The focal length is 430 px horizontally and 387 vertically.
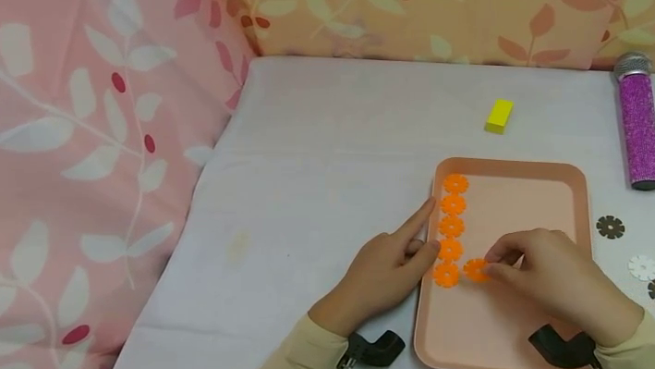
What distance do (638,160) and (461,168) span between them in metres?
0.224

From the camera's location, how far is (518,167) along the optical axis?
0.523 metres

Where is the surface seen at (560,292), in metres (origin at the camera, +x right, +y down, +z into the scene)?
(0.199, 0.105, 0.351)

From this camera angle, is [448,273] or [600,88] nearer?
[448,273]

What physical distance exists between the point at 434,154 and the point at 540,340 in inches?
11.94

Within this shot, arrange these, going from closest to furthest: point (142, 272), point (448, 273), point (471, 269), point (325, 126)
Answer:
point (471, 269) < point (448, 273) < point (142, 272) < point (325, 126)

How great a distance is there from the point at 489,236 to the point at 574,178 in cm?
13.5

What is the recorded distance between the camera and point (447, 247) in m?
0.520

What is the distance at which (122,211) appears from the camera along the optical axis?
1.713 ft

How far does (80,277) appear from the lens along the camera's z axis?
0.500 meters

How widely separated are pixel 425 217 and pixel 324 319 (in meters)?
0.159

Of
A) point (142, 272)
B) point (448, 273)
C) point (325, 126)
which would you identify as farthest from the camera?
point (325, 126)

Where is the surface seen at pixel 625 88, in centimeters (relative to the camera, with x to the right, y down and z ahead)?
(41.2, -14.7, 52.8)

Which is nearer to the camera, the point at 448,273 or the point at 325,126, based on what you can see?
the point at 448,273

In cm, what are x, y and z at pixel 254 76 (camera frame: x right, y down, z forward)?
(-11.6, -19.4, 72.2)

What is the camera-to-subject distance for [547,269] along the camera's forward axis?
1.202ft

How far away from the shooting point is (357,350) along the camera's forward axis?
46.2cm

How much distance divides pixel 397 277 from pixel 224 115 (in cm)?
38.3

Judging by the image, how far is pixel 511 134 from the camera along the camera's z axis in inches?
22.86

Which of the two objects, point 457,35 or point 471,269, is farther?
point 457,35

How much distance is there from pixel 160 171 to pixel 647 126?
0.614m

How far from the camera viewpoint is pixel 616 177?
510mm

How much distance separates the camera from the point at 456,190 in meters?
0.555
